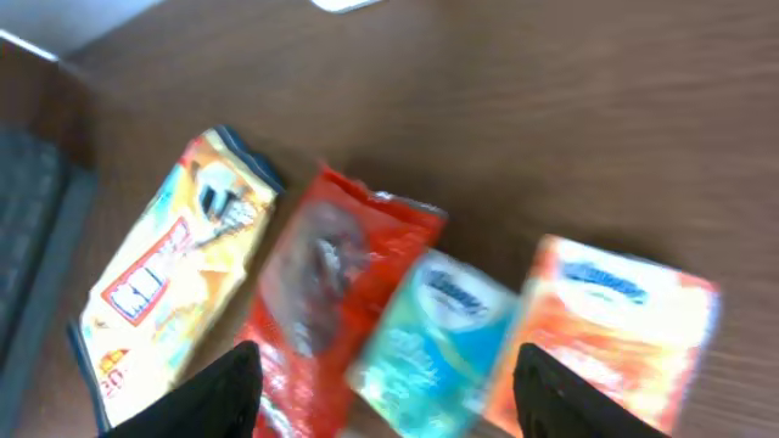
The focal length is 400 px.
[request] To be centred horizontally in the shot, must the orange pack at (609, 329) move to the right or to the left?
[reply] Left
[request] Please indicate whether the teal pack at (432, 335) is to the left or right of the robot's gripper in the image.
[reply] Right
